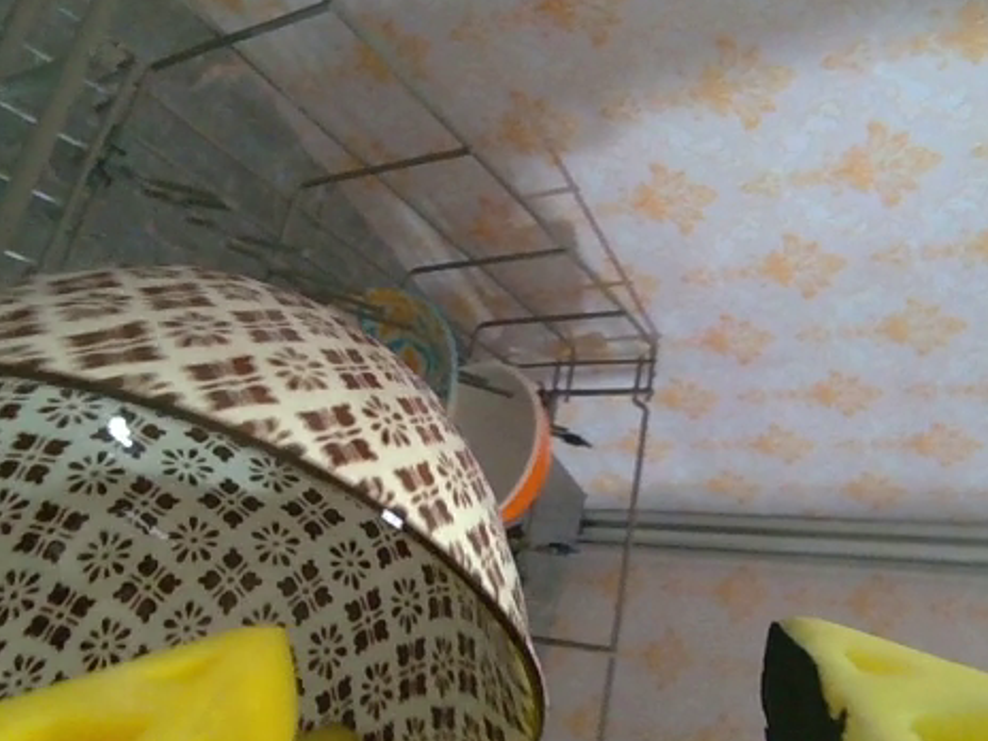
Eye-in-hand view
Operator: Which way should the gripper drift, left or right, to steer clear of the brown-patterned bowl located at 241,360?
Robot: Right
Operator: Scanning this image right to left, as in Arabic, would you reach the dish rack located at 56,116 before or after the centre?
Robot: After
